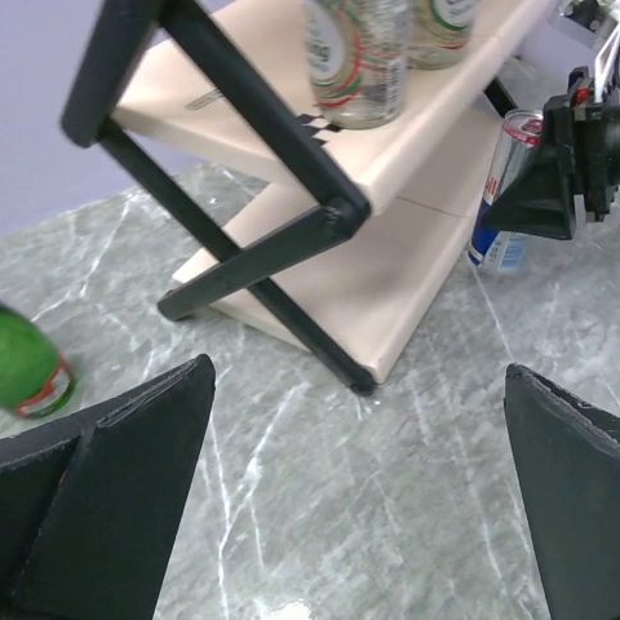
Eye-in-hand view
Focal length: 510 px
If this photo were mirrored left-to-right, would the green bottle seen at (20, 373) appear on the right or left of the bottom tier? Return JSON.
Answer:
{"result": "right"}
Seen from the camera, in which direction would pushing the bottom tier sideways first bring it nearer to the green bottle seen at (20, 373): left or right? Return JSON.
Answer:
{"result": "left"}
